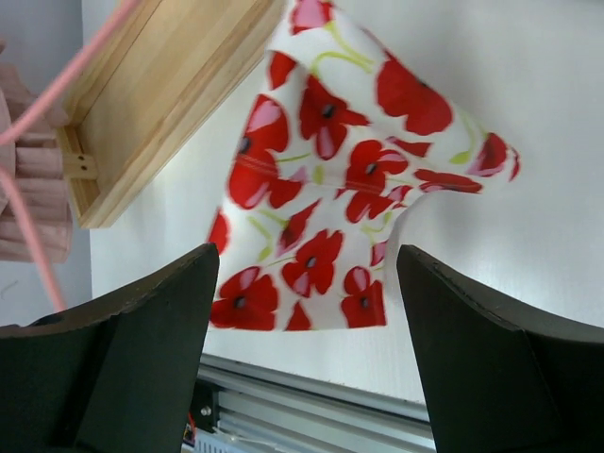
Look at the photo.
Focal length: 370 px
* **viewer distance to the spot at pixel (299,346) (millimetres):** 425
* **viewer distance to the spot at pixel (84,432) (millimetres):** 69
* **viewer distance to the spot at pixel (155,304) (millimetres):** 93
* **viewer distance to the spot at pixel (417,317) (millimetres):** 134
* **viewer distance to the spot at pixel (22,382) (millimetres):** 55
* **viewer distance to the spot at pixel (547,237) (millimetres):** 281
